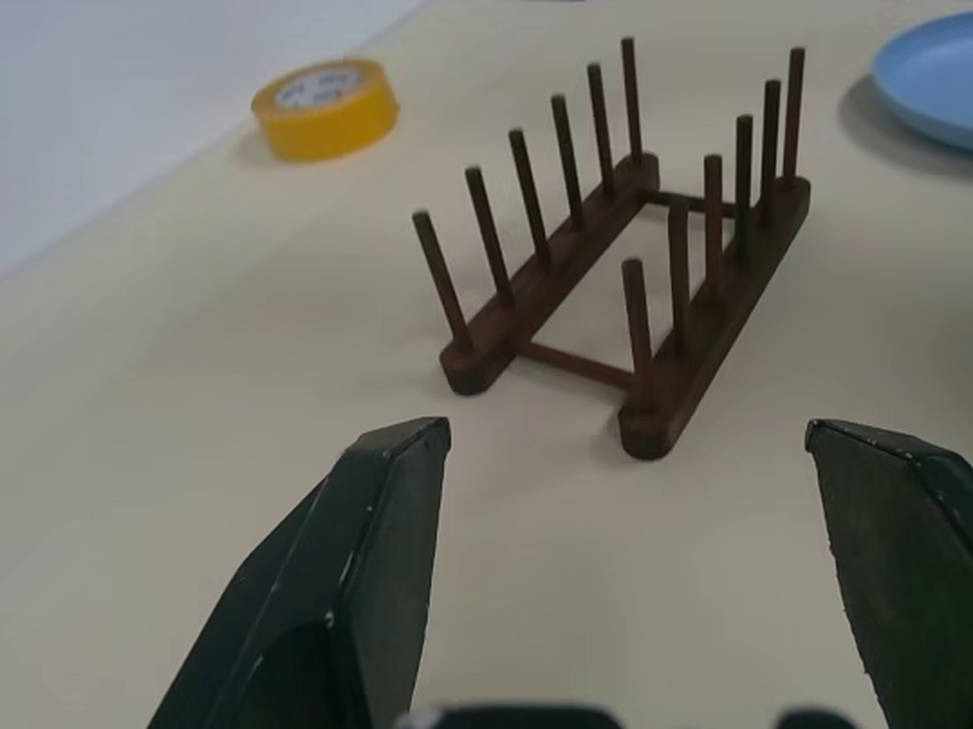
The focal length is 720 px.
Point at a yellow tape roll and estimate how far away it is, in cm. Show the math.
Position in the image: (331, 107)
Opposite edges: (266, 134), (388, 85)
Span in the image = sqrt((388 - 266)^2 + (134 - 85)^2) = 131 px
Physical span ≈ 9.9 cm
Distance = focal length * physical span / span in the image = 720 * 9.9 / 131 = 54.4 cm
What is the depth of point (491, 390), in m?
0.334
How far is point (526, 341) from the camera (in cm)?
33.9
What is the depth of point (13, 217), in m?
0.502
